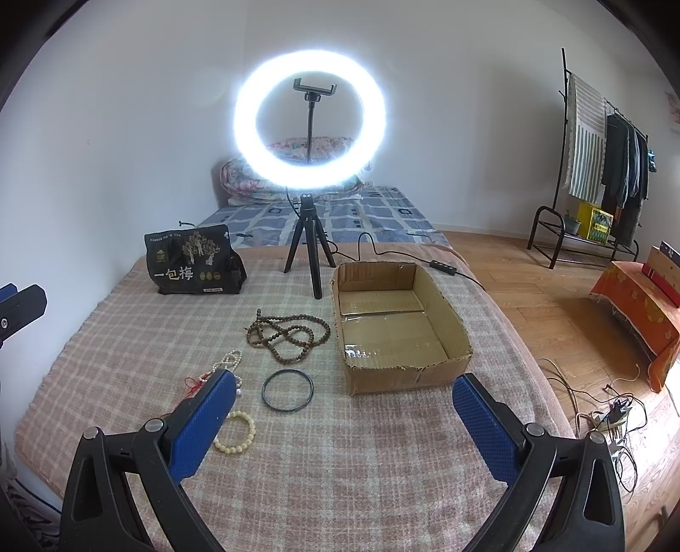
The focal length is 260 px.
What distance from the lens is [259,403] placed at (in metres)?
0.311

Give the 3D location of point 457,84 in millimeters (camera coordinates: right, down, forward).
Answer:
(790, -1439, 1211)

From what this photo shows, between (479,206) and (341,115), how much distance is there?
1.213m

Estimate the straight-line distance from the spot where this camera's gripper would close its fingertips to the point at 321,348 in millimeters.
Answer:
275

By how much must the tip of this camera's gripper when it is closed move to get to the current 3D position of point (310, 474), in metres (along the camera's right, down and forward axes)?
(-0.035, 0.158, 0.104)

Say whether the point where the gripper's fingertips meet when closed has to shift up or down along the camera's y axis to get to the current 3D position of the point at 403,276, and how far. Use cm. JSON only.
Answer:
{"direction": "up", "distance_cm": 7.5}

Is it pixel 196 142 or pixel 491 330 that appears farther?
pixel 196 142

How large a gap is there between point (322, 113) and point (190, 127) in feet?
2.907

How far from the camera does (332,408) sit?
30.9 centimetres

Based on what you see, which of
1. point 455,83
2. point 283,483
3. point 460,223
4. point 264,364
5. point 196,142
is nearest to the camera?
point 283,483

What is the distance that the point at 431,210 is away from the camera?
177.7cm

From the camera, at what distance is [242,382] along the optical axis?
0.337 meters

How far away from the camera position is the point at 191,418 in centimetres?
6.7

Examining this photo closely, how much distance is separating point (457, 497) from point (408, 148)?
5.992 ft

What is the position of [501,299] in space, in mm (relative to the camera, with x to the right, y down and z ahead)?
(762, 23, 1086)

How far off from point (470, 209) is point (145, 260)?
2.017 meters

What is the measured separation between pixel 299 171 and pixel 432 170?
4.981 feet

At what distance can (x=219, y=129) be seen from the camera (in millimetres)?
1078

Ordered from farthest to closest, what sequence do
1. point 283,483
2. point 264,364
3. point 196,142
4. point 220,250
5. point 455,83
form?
1. point 455,83
2. point 196,142
3. point 220,250
4. point 264,364
5. point 283,483

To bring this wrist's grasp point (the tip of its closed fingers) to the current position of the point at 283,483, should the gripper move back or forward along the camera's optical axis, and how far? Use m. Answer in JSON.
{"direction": "forward", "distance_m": 0.093}

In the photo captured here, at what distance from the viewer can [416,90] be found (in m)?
1.279

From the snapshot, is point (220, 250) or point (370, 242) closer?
point (220, 250)

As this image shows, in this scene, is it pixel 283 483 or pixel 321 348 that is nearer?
pixel 283 483

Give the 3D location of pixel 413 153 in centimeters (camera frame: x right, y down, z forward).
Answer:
(48.5, -96.4, 154.5)

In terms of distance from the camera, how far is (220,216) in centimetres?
110.9

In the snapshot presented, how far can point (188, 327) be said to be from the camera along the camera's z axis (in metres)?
0.429

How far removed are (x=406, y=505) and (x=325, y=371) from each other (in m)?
0.215
